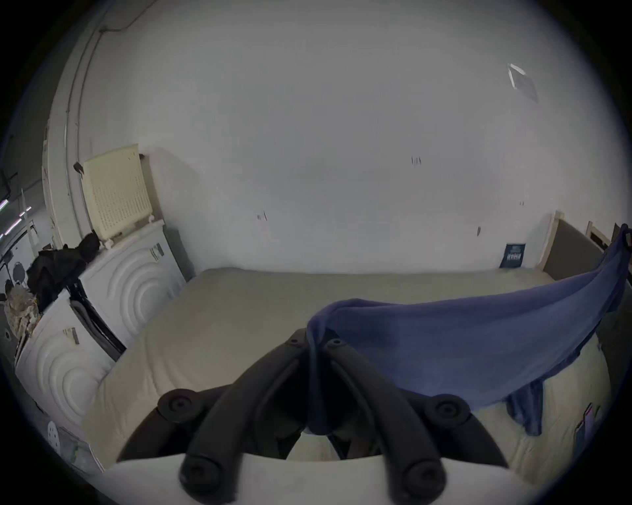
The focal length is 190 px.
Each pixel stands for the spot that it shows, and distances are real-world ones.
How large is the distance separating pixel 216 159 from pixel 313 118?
0.460 metres

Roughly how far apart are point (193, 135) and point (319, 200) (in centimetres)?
69.4

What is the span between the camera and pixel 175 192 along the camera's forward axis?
0.810 metres

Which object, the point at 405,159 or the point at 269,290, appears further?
the point at 269,290

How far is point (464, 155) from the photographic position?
49.9cm

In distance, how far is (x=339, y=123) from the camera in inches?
21.75

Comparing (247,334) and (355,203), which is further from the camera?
(355,203)

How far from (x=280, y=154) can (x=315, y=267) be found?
0.515m

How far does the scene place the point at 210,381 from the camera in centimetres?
37.6

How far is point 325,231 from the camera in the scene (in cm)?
76.9

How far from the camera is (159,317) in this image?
0.599m

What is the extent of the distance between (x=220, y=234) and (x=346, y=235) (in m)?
0.634

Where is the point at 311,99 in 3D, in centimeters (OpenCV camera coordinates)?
(-1.9, -55.2, 52.0)

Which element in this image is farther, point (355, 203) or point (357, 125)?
point (355, 203)

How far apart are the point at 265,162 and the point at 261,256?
0.444 meters

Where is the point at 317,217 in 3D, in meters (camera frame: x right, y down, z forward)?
(0.005, -0.147, 0.744)

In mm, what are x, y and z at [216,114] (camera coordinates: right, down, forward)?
(-431, -600, 580)

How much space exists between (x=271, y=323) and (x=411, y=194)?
2.243ft

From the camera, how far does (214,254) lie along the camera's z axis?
0.957 m

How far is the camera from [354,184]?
0.655 metres

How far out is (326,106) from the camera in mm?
528
